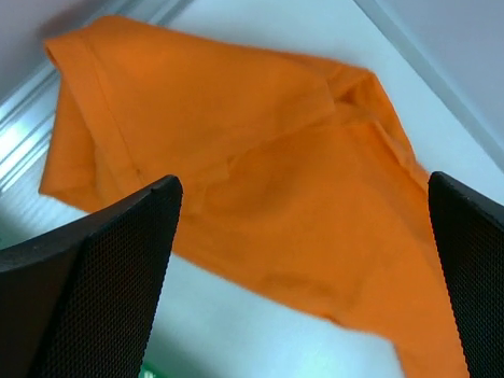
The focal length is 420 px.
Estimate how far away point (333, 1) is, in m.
0.50
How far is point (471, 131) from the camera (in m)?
0.59
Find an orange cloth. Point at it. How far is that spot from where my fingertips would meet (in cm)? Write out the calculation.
Where the fingertips would meet: pixel (300, 182), depth ≈ 14.9 cm
Orange cloth: pixel (285, 147), depth ≈ 44.9 cm
Forward = object depth - fingertip depth = 44.9 - 14.9 = 30.0 cm
Right of the fingertips ≈ -1.9 cm
Down from the fingertips ≈ 0.0 cm
Distance = sqrt(forward^2 + right^2 + down^2) = sqrt(30.0^2 + (-1.9)^2 + 0.0^2) = 30.1 cm
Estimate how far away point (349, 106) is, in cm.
46.7
